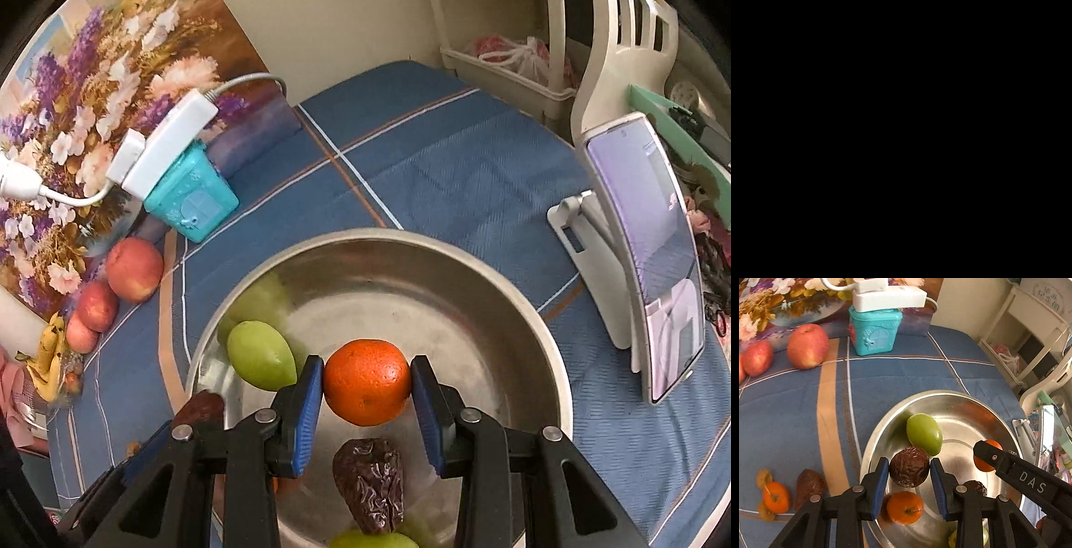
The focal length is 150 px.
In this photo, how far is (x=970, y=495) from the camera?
0.066 metres

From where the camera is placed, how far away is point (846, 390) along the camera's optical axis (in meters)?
0.181

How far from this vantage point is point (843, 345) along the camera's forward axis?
241mm

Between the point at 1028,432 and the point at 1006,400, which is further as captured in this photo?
the point at 1006,400

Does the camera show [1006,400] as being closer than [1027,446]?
No

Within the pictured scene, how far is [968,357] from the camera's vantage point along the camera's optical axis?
0.316 m

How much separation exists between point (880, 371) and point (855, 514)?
0.197 meters

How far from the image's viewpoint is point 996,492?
0.158 m

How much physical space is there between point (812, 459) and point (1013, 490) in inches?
10.76

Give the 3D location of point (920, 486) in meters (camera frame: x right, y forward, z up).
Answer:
(0.017, 0.148, -0.082)

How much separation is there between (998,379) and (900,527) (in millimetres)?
368

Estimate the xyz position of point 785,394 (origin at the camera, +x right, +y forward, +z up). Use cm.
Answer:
(-17.4, 15.8, 3.0)

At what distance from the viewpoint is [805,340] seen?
6.01 inches

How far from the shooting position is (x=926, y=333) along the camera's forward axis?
312 millimetres

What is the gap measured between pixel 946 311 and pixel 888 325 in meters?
0.257

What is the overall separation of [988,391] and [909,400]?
200mm

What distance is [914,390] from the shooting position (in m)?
0.209

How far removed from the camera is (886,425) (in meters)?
0.143

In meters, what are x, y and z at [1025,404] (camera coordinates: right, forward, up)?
(0.316, 0.289, 0.028)

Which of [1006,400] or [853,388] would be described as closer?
[853,388]

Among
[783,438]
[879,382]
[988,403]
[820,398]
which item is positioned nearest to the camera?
[783,438]

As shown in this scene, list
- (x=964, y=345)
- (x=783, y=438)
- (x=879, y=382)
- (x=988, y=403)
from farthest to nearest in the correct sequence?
(x=964, y=345) → (x=988, y=403) → (x=879, y=382) → (x=783, y=438)

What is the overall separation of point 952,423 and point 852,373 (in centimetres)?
16.4
